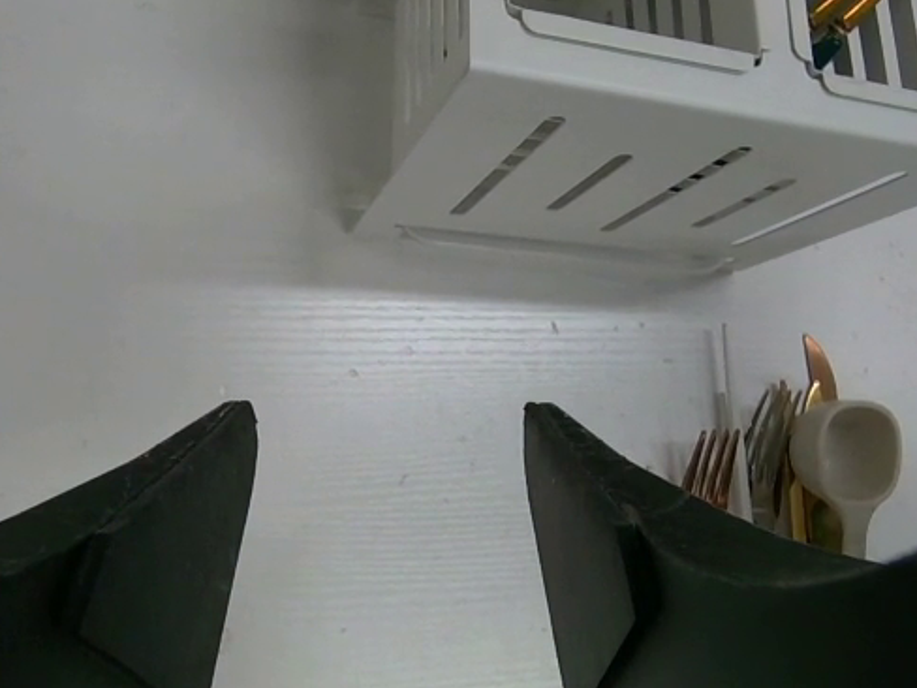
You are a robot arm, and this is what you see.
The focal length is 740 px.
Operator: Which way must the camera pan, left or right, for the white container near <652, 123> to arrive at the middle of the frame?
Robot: right
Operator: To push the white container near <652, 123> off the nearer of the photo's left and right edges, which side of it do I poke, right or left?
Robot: left
